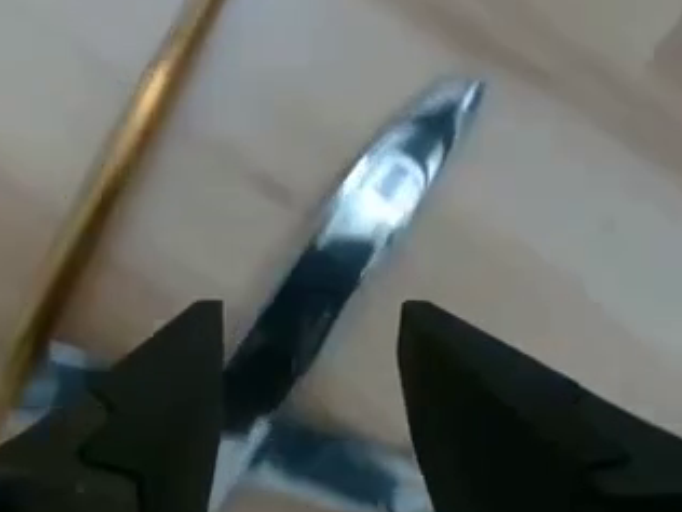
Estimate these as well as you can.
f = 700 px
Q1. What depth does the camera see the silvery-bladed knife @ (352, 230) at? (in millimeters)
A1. 144 millimeters

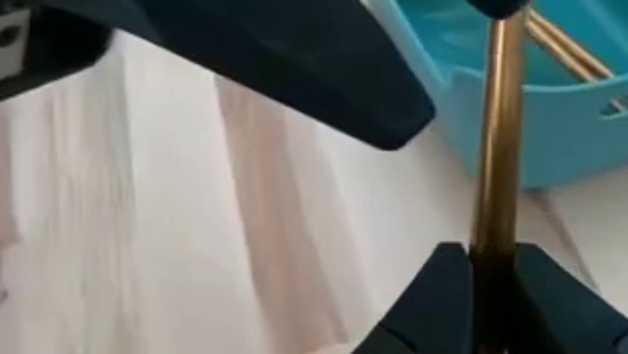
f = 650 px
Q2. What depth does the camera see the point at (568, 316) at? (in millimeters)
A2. 75 millimeters

